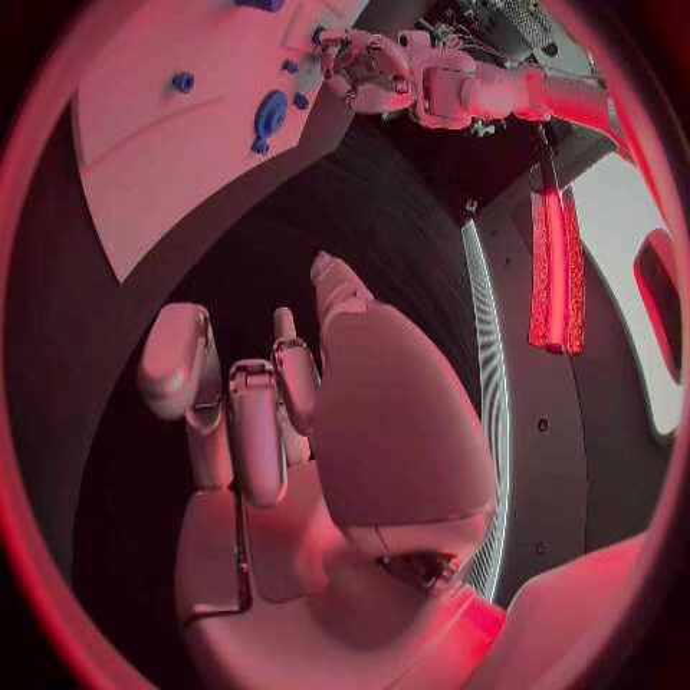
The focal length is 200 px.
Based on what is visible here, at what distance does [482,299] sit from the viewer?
5.612 feet

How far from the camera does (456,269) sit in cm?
176.4

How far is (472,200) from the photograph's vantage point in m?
2.235

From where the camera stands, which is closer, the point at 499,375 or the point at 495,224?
the point at 499,375

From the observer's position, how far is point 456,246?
201.8 cm

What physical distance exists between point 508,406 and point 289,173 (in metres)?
1.738

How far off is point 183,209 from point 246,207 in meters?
0.192

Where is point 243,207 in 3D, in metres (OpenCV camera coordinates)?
(-0.190, -0.218, 0.318)

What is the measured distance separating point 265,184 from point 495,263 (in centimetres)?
244.2

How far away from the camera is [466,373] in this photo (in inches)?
51.35

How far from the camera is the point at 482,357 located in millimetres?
1450

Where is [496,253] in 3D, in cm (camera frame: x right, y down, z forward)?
(185.8, -87.3, 176.1)

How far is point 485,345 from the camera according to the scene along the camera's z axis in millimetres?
1478

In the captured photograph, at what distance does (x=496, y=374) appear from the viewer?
1.301 m

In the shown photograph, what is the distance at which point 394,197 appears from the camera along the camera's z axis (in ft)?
4.879

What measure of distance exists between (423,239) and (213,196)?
66.83 inches

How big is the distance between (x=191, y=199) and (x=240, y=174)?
0.347ft

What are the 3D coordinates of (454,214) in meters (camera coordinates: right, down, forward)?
(1.800, -1.641, 2.468)

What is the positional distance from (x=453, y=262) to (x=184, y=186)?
2204 millimetres
